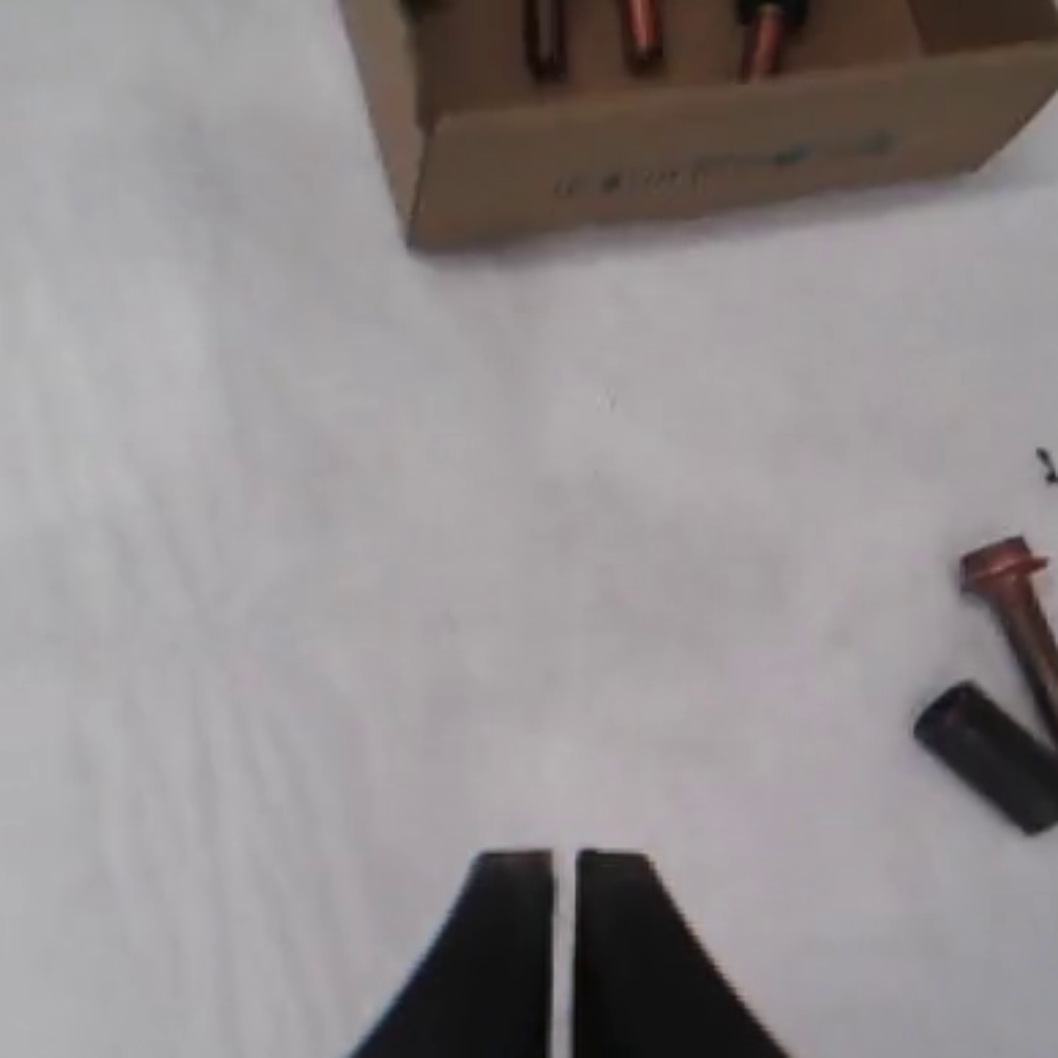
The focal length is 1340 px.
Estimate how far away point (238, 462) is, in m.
0.290
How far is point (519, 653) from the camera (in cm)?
29.3
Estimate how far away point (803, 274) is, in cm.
33.2
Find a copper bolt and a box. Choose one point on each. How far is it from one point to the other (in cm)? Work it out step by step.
Copper bolt: at (999, 571), depth: about 30.2 cm
Box: at (901, 91), depth: about 28.6 cm
Gap in the image plane: about 10.4 cm
Depth gap = 30.2 - 28.6 = 1.6 cm
Distance = sqrt(gap in the image plane^2 + depth gap^2) = sqrt(10.4^2 + 1.6^2) = 10.5 cm
